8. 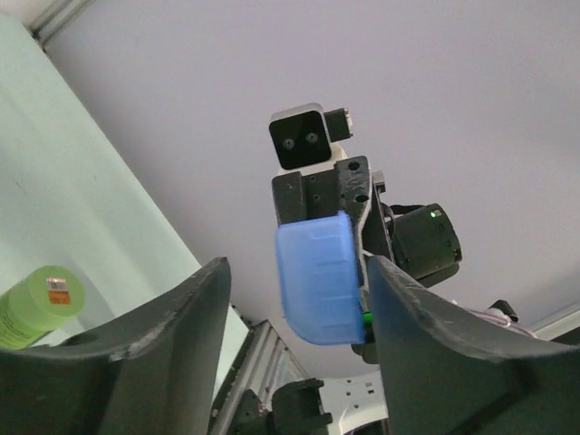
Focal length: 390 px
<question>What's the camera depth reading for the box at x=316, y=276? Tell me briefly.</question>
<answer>Roughly 167 mm.</answer>
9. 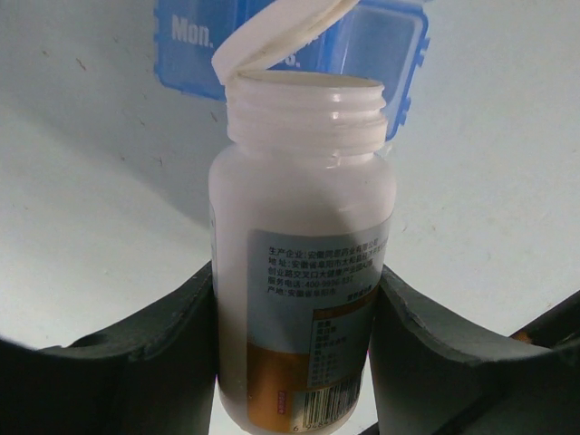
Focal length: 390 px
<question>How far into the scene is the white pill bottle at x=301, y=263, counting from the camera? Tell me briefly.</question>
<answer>The depth is 90 mm.</answer>
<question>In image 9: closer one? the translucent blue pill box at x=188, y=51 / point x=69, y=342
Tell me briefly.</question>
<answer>The translucent blue pill box at x=188, y=51, it seems.</answer>
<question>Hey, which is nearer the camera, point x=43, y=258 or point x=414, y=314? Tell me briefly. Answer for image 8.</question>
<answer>That would be point x=414, y=314.</answer>
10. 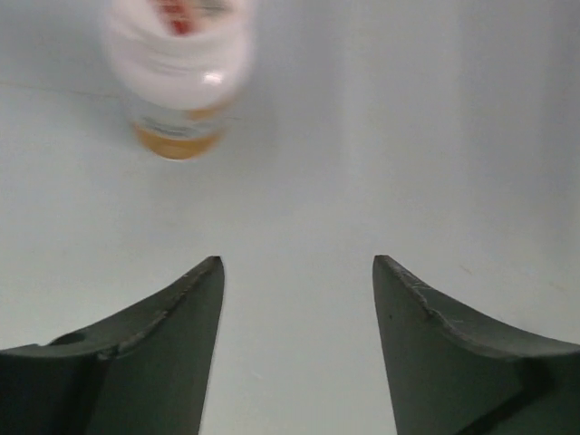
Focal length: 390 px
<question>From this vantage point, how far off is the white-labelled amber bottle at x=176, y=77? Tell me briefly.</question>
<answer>Close to 124 mm.</answer>
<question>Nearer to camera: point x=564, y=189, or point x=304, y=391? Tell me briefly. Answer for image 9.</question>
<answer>It's point x=304, y=391.</answer>
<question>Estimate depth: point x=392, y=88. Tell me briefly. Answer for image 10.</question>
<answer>Roughly 253 mm from the viewpoint.</answer>
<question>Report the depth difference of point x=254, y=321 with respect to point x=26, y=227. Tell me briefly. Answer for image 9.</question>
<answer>Around -124 mm, I think.</answer>
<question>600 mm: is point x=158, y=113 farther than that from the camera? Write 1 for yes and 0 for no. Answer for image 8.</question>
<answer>1</answer>
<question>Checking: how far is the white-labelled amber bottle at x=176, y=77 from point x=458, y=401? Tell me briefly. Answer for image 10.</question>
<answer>roughly 116 mm</answer>
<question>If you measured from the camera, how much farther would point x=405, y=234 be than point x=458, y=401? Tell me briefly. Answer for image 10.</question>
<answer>The gap is 171 mm.</answer>
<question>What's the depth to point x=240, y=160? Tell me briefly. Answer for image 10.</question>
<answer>216 mm from the camera.</answer>
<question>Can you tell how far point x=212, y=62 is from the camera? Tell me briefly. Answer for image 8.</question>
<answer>It's 735 mm away.</answer>
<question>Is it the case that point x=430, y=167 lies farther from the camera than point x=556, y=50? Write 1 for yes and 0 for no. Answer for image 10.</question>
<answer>0</answer>
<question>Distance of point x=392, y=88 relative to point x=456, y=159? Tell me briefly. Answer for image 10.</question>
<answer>64 mm</answer>
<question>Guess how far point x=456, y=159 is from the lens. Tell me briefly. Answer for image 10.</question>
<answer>About 259 mm.</answer>
